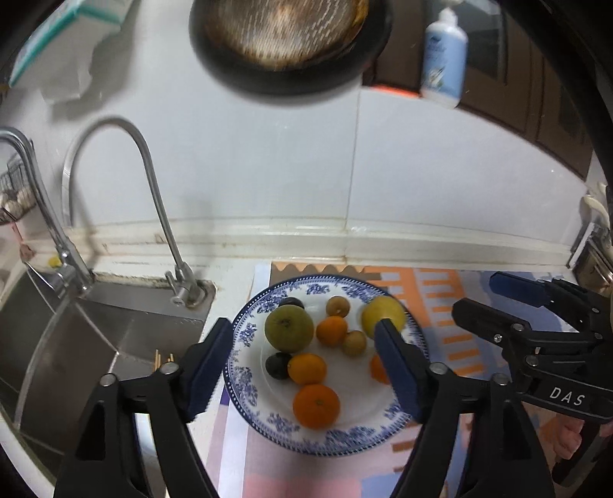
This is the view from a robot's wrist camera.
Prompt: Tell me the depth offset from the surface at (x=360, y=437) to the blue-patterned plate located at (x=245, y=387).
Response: 3.8 cm

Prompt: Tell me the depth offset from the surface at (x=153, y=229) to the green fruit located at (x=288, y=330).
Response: -12.6 cm

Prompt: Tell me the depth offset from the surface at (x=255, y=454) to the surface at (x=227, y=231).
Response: 18.7 cm

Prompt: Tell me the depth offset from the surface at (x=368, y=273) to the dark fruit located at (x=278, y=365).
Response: -12.2 cm

